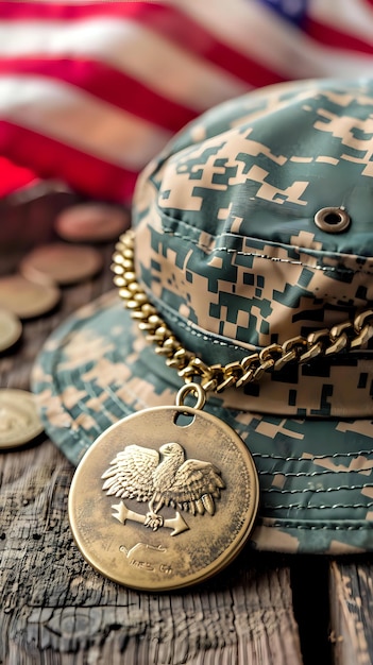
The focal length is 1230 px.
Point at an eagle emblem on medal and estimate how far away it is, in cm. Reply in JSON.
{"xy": [162, 486], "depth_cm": 38.3}
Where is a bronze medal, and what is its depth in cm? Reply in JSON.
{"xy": [163, 499], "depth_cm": 38.1}
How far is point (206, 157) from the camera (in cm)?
40.3
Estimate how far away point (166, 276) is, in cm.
41.2
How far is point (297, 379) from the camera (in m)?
0.40
